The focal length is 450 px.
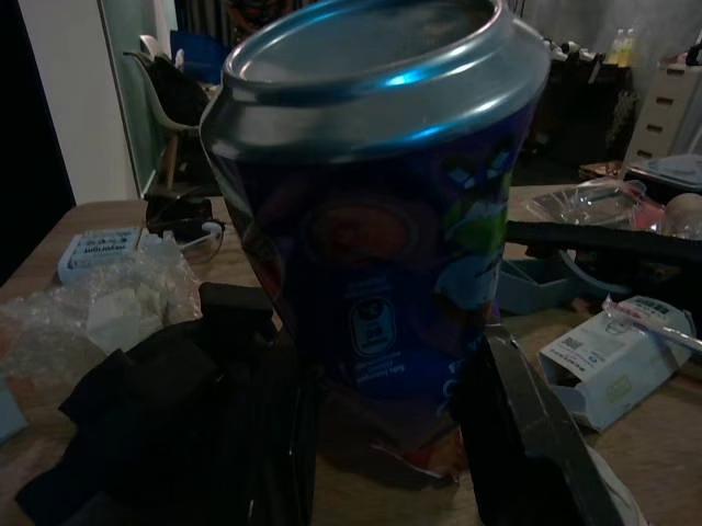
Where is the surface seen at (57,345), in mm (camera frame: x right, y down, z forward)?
(-155, 43, 236)

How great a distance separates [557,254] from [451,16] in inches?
13.04

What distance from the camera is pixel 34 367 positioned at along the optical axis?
0.228 meters

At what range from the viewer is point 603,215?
477 mm

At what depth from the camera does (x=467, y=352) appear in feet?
0.236

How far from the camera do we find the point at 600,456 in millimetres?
233

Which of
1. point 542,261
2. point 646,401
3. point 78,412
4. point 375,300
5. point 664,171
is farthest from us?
point 664,171

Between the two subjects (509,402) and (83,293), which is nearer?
(509,402)

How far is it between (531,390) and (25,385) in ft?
0.954

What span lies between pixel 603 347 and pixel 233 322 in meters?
0.221

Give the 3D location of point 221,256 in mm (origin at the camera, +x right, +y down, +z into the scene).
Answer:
(-116, -6, 399)

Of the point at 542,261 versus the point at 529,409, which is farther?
the point at 542,261

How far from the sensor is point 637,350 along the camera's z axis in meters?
0.275

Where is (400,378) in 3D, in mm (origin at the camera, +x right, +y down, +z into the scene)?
(8, 18, 70)

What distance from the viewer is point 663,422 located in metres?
0.256

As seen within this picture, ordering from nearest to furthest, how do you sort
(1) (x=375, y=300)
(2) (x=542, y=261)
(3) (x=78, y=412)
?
(1) (x=375, y=300) → (3) (x=78, y=412) → (2) (x=542, y=261)

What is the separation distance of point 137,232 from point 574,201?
454 mm

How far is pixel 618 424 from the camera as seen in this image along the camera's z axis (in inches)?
9.99

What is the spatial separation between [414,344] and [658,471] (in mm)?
241

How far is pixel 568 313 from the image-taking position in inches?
13.57

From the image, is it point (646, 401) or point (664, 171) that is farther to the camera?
point (664, 171)

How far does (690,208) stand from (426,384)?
0.500 m

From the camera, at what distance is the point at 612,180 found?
0.542 m
